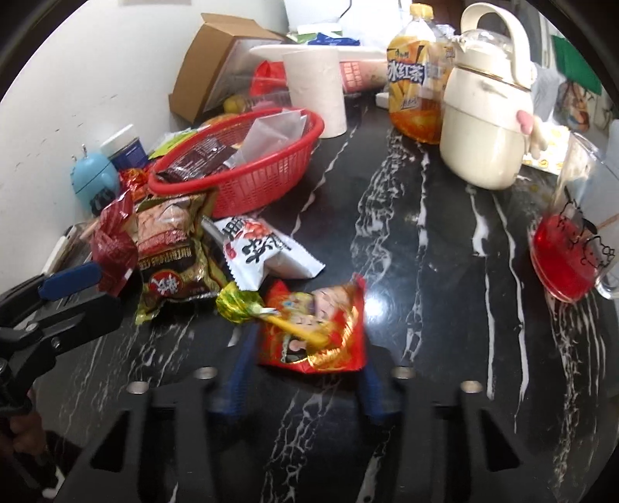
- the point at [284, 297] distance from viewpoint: 123mm.
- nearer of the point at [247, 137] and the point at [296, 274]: The point at [296, 274].
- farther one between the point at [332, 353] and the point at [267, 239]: The point at [267, 239].
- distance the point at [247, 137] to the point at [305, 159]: 53mm.
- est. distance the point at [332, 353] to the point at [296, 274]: 65mm.
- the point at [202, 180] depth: 145mm.
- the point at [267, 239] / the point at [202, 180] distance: 63mm.
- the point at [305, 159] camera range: 192mm.
